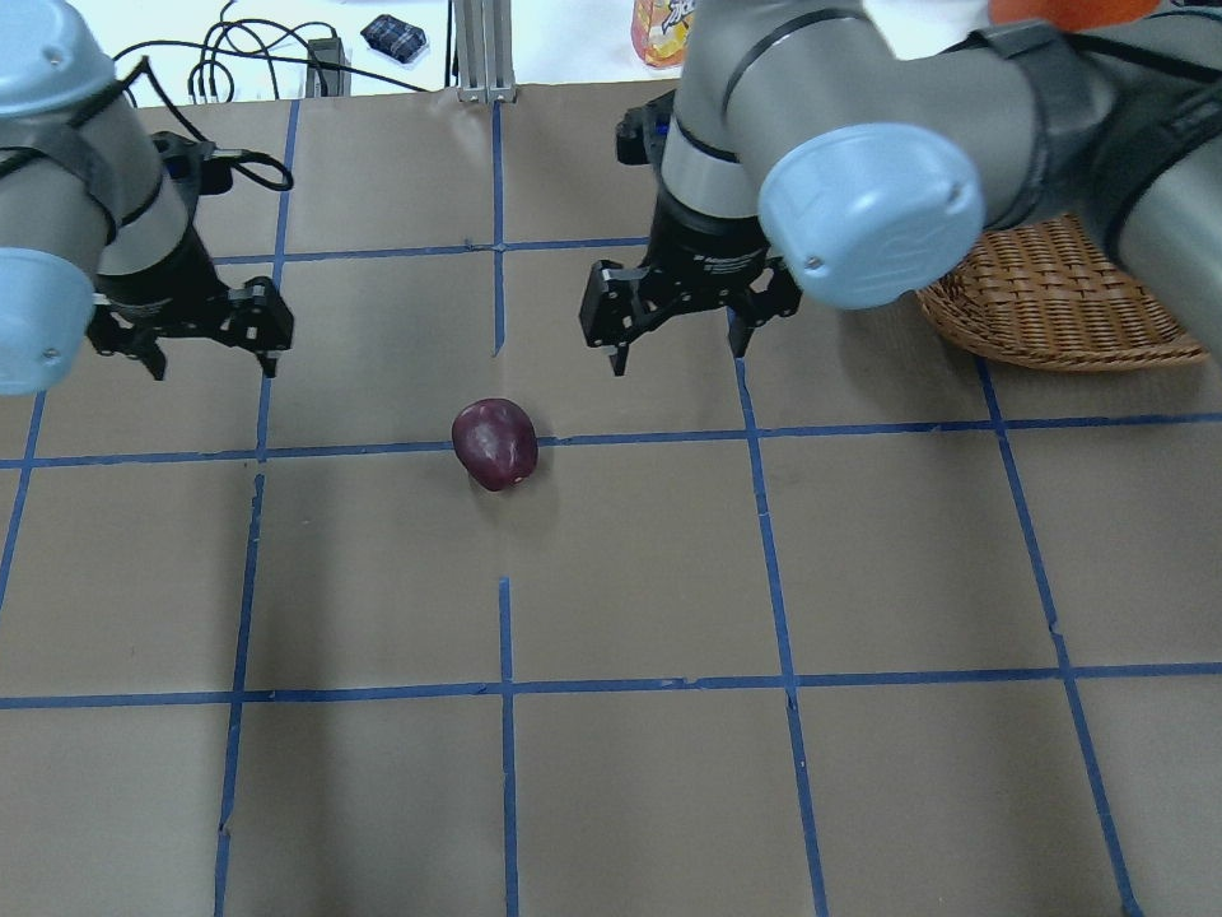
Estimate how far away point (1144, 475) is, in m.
0.83
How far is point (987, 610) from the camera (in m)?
0.80
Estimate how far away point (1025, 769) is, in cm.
73.8
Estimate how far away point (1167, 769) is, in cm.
73.5
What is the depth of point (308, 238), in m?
1.00
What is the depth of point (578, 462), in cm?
87.0
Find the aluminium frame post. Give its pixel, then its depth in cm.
(483, 28), 97.7 cm
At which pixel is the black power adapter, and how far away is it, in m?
(329, 70), 1.172 m
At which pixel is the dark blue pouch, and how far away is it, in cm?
(396, 40), 120.9 cm
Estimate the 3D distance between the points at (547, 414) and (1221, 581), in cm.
62.4
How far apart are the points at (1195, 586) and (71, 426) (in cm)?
107.7
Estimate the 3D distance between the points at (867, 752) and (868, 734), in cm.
1.5
